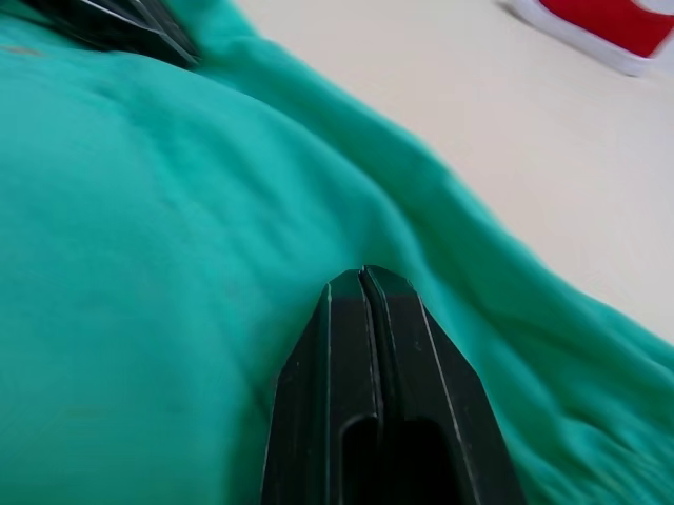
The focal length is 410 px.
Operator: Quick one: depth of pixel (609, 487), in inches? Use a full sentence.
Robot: The z-distance from the camera to pixel (609, 487) is 3.0 inches.
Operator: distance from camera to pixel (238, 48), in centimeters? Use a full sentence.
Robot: The z-distance from the camera to pixel (238, 48) is 14.1 centimeters.
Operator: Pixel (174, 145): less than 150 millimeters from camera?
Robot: yes
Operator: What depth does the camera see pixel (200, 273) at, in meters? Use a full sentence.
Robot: Pixel (200, 273) has a depth from the camera of 0.088 meters.
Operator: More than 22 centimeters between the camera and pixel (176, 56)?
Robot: no
